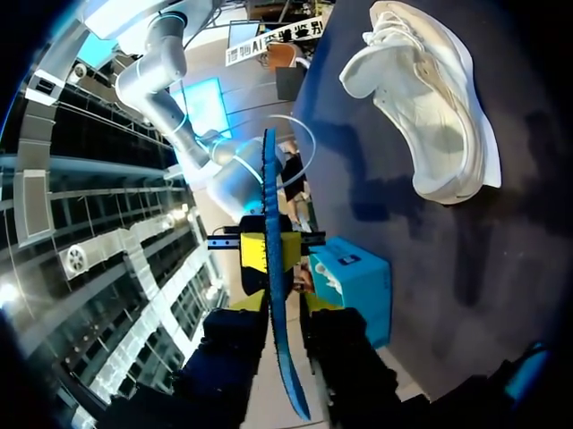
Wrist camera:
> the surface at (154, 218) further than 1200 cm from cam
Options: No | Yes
No
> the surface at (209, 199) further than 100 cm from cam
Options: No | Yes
Yes
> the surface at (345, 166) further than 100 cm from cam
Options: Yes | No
No
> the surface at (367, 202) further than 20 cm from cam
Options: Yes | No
Yes
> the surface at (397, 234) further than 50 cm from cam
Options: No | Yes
No
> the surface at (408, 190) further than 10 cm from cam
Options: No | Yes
Yes
